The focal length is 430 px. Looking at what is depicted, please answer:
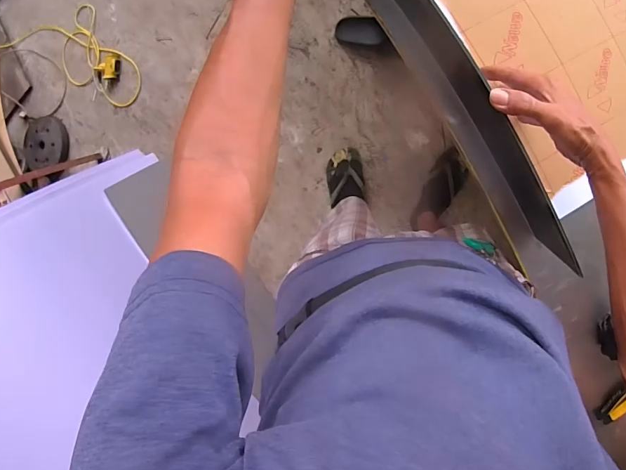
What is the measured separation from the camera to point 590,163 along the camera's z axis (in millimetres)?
349

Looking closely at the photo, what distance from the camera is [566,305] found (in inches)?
22.17

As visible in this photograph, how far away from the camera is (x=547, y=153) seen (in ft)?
1.665

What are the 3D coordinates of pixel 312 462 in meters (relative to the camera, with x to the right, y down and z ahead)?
(-0.002, 0.109, 0.188)

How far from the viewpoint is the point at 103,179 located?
1.079 m

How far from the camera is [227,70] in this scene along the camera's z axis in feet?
1.028

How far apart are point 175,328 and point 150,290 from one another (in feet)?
0.106

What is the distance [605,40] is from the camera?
44.3cm

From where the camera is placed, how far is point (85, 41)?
4.065ft

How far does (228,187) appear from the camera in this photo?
0.280 meters

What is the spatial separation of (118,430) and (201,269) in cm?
9.9

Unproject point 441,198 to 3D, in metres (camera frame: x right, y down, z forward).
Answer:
(0.380, -0.110, 1.241)

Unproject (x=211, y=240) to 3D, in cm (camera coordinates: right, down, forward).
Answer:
(-6.0, 0.3, 25.0)

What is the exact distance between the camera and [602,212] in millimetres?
354

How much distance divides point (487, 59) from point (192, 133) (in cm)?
38.7
